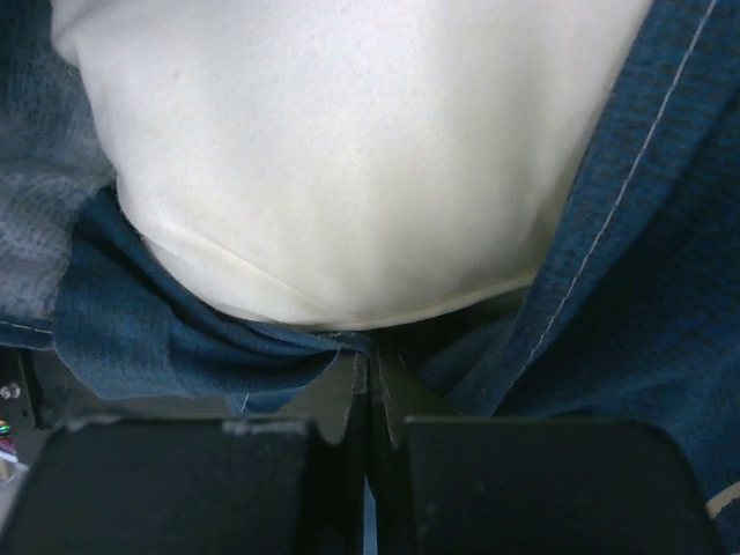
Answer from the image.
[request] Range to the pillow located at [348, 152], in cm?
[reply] 10 centimetres.
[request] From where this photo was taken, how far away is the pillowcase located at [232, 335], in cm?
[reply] The depth is 13 centimetres.
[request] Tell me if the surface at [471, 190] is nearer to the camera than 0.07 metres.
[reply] No
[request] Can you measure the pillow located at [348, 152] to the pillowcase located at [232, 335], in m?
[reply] Around 0.06 metres.
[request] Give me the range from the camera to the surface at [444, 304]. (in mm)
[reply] Estimated at 118 millimetres.
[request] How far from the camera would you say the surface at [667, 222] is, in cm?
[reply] The surface at [667, 222] sits about 9 centimetres away.
